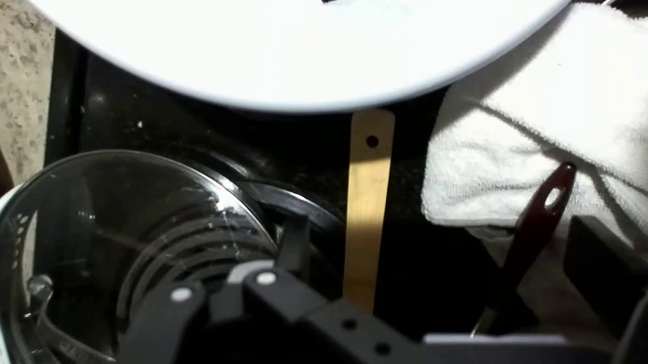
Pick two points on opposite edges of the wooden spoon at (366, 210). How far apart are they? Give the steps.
Physical size ≈ 2.7 cm
Edge pixels: (346, 208), (386, 212)
Size in the image = √((386 − 346)² + (212 − 208)²) = 40 px
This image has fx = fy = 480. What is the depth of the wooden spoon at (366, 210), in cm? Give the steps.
Depth = focal length × physical size ÷ size in the image = 480 × 2.7 ÷ 40 = 32.4 cm
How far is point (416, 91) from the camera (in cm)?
16.8
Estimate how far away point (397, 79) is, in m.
0.165
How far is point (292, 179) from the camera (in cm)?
32.3
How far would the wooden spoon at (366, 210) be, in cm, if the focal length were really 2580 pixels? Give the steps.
Depth = focal length × physical size ÷ size in the image = 2580 × 2.7 ÷ 40 = 174.2 cm
